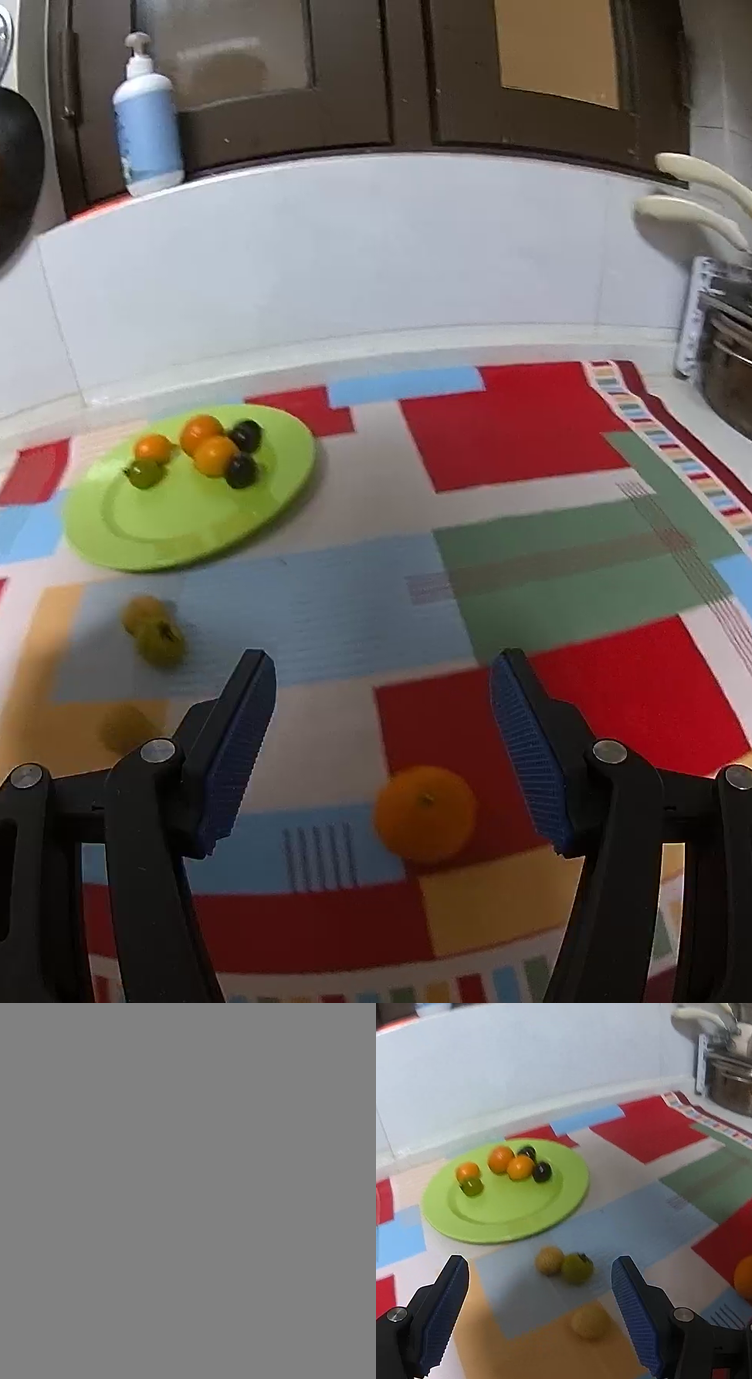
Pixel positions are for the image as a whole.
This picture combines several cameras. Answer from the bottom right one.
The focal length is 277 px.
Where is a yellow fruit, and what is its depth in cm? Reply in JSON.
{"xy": [549, 1260], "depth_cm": 24.1}
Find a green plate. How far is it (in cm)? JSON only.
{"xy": [552, 1202], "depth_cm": 32.5}
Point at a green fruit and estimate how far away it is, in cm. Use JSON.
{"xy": [577, 1268], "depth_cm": 22.7}
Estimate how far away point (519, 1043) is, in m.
0.408
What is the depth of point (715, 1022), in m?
0.450
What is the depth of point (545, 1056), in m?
0.438
